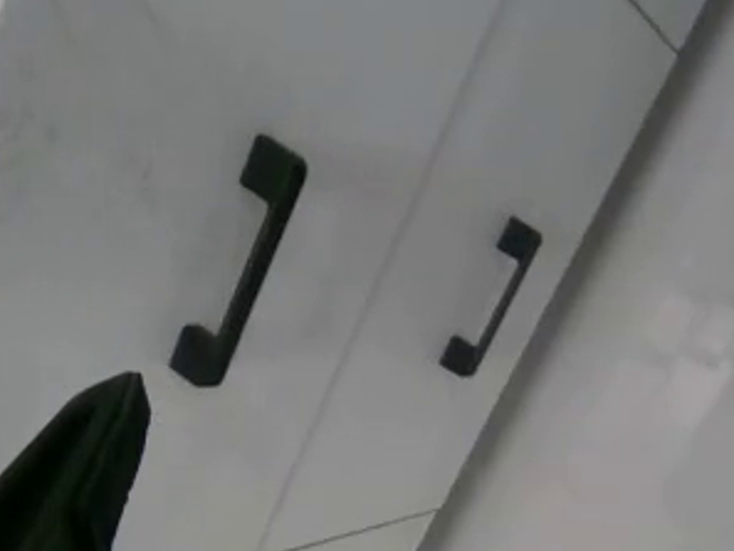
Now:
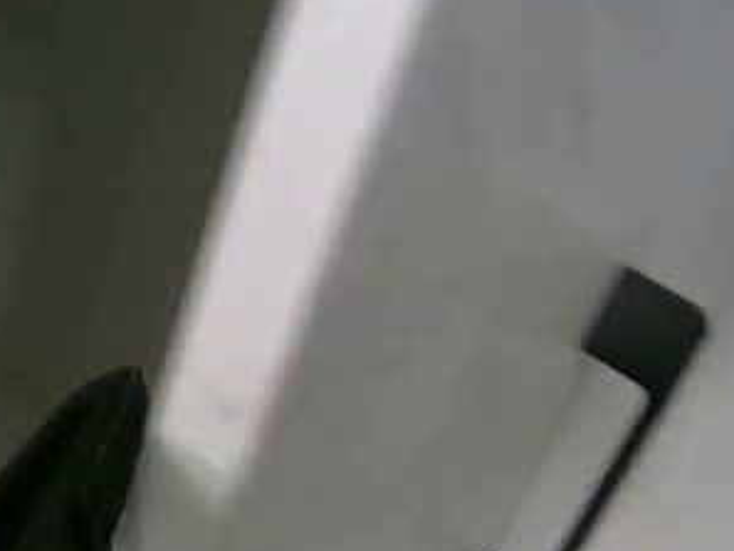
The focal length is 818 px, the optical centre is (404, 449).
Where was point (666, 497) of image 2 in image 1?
[585, 477]
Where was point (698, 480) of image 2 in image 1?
[611, 462]
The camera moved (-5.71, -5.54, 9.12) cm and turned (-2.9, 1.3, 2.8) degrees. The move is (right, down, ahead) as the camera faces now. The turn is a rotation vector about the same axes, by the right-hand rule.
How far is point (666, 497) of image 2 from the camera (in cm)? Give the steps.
Match in image 1: (585, 477)
Lens distortion: small
Without the rotation = (585, 477) rotated by (2.9, -1.3, -2.8) degrees = (566, 427)
Shift in x = 566 - 666 = -100 px
Pixels from centre = 566 - 404 = 162 px
Depth = (focal length × move right - pixels from centre × move ahead) / shift = (818 × (-5.71) - 162 × 9.12) / (-100) = (-4670.78 - 1477.44) / (-100) = -6148.22 / (-100) = 61.5 cm
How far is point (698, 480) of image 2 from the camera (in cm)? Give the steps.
Match in image 1: (611, 462)
Lens distortion: small
Without the rotation = (611, 462) rotated by (2.9, -1.3, -2.8) degrees = (591, 411)
Shift in x = 591 - 698 = -107 px
Pixels from centre = 591 - 404 = 187 px
Depth = (focal length × move right - pixels from centre × move ahead) / shift = (818 × (-5.71) - 187 × 9.12) / (-107) = (-4670.78 - 1705.44) / (-107) = -6376.22 / (-107) = 59.6 cm
